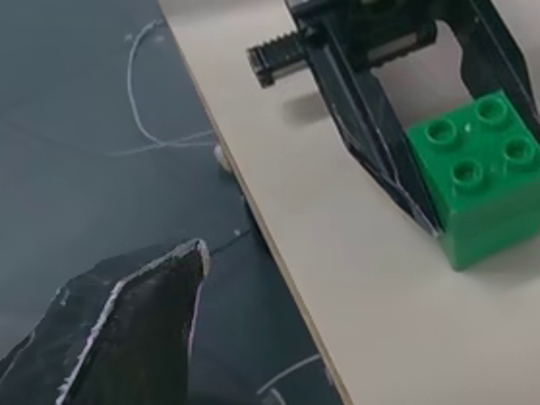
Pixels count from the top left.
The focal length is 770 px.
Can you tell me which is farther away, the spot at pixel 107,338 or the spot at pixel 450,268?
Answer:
the spot at pixel 450,268
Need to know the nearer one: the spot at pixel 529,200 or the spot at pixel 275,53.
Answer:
the spot at pixel 529,200
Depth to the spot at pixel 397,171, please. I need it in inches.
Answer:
8.4 inches
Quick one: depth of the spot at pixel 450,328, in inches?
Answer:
8.5 inches
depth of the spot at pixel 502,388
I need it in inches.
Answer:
8.0 inches
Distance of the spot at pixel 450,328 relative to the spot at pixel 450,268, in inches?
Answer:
0.8 inches
